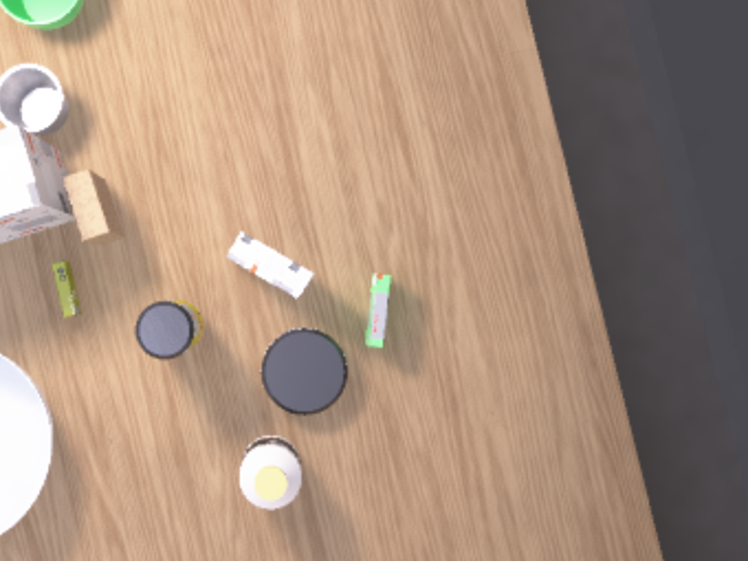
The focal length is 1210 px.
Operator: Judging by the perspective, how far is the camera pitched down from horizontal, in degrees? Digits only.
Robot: 86
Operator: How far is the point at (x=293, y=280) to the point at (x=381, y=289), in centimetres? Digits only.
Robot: 10.5
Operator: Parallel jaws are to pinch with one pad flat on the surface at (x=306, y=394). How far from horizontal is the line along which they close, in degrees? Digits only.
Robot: 90
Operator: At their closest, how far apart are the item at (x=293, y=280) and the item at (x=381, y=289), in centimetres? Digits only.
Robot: 6.3
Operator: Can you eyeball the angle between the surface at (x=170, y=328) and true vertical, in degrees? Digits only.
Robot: 90
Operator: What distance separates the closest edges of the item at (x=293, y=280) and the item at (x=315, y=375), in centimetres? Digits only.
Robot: 3.0
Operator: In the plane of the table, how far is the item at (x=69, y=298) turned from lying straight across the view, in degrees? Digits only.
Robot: 77
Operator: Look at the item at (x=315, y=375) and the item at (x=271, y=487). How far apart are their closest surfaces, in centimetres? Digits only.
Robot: 2.8
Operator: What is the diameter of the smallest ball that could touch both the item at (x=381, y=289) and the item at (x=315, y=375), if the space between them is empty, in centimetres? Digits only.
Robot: 2.5
